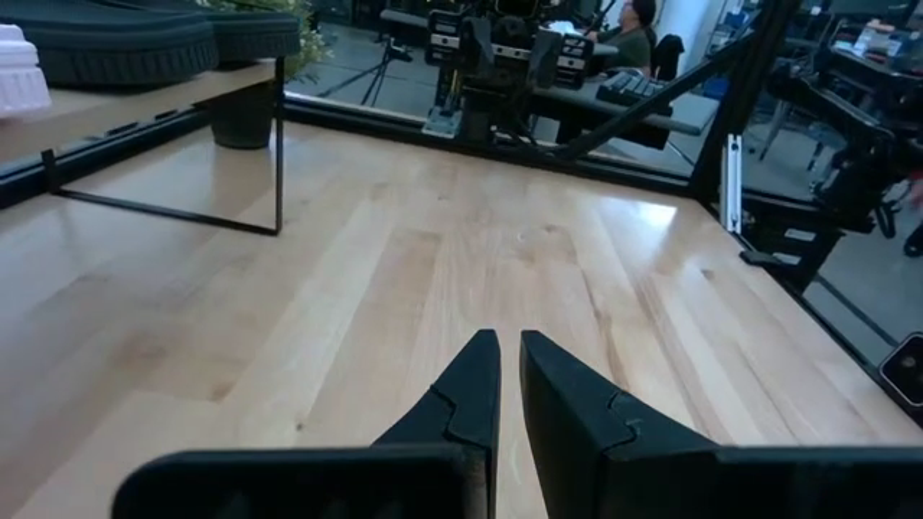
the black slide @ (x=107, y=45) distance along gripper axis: 12.5 centimeters
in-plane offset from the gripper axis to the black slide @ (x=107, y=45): Left by 16.7 centimeters; up by 7.7 centimeters
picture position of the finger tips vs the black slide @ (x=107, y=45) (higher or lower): Lower
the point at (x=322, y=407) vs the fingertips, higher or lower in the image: Lower
